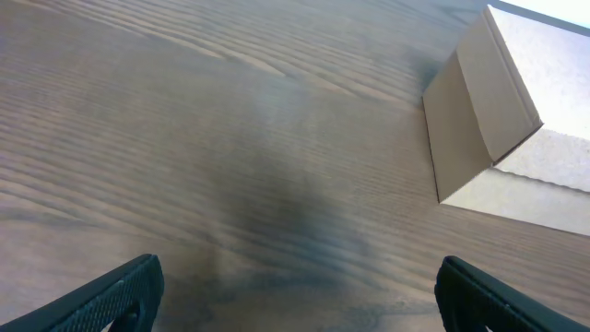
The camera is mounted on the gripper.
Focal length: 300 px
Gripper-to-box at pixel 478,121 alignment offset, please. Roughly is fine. Right by 13 cm, up by 1 cm
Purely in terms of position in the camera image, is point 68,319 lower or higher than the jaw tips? Lower
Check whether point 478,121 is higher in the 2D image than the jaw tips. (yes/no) Yes
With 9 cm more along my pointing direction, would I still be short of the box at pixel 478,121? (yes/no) Yes
